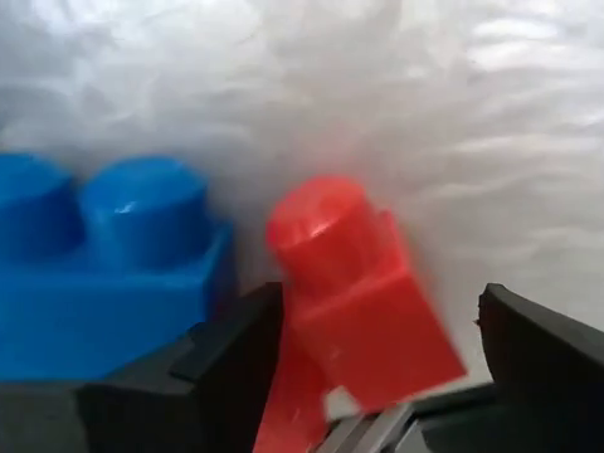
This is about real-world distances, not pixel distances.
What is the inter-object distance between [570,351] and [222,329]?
61 millimetres

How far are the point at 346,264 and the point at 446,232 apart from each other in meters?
0.039

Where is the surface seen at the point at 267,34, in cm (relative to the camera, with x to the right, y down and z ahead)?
(-0.8, -4.4, 9.4)

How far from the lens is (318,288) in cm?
10.0

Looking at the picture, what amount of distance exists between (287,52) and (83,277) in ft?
0.226

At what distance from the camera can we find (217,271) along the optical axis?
0.102 metres

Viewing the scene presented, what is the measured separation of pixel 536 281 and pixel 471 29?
0.080 m

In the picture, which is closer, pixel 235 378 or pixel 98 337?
pixel 235 378

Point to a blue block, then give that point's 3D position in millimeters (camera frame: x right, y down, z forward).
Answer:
(68, 269), at (-53, 10, 96)

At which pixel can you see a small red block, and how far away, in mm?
(351, 302), 98 mm

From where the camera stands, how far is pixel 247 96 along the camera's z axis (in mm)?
102

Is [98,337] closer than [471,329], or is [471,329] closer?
[98,337]

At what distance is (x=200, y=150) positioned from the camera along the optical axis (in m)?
0.111

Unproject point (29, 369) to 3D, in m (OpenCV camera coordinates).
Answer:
(-0.067, 0.035, 0.104)

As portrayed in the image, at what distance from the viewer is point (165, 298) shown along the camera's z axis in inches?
3.70

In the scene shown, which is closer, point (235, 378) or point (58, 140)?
point (235, 378)

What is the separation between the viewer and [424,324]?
0.328 feet

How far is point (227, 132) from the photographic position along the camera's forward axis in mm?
107

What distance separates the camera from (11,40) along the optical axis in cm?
10.1
